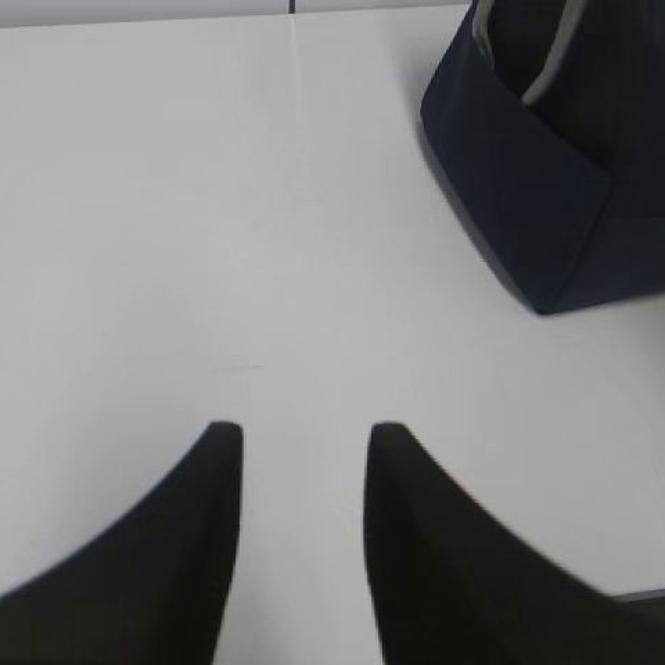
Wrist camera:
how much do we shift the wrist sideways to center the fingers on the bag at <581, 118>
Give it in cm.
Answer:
right 15.3 centimeters
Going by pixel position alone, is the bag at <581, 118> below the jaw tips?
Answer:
no
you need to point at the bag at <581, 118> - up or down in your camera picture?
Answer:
up
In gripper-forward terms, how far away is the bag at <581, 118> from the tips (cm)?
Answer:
roughly 29.0 centimeters
